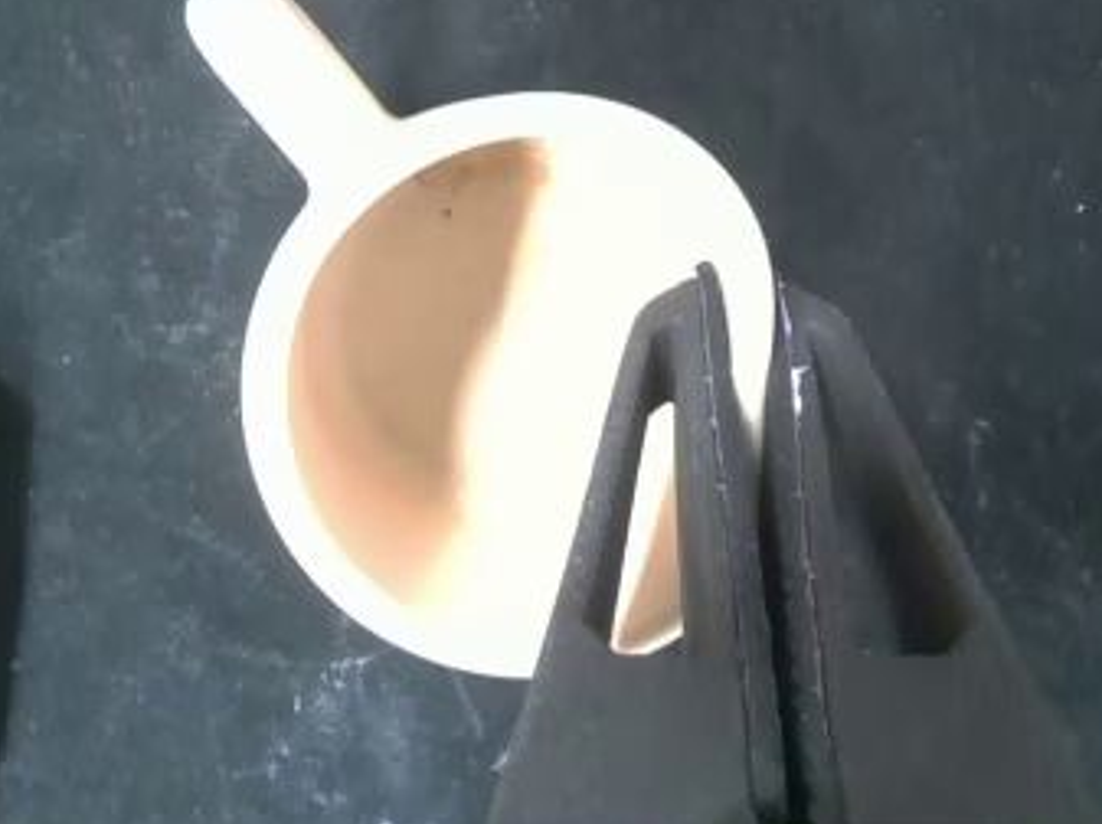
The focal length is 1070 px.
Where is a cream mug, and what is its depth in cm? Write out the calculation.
Pixel: (511, 210)
Endpoints: (331, 594), (520, 92)
Apparent span = sqrt((520 - 331)^2 + (594 - 92)^2) = 536 px
Real span ≈ 6.0 cm
Distance = focal length * real span / apparent span = 1070 * 6.0 / 536 = 12.0 cm
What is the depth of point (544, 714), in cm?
8.0
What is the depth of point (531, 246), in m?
0.130
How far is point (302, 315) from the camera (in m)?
0.118
